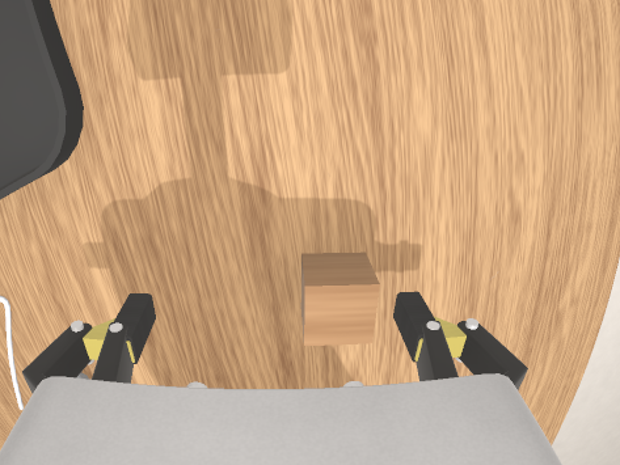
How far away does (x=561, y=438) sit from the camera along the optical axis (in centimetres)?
129.6

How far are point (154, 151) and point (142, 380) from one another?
14.0cm

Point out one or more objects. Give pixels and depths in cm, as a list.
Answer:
- block (338,299): 16.0 cm

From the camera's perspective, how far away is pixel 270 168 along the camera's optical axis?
169 millimetres

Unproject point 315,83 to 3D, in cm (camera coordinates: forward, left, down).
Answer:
(15.6, -0.3, -6.3)

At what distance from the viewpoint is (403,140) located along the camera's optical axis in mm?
168

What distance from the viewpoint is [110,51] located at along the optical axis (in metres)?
0.143

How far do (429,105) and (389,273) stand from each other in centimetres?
8.3

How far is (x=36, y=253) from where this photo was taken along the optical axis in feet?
0.575

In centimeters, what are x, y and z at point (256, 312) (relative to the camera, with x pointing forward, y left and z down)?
(19.6, 2.7, 4.1)

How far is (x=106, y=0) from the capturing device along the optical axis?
13.3 cm

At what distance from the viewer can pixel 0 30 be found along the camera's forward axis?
5.01 inches

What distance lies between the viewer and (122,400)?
0.211 feet

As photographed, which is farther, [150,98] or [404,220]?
[404,220]

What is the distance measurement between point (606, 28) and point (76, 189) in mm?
288

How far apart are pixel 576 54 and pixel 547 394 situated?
9.31 inches

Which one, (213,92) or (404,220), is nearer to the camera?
(213,92)
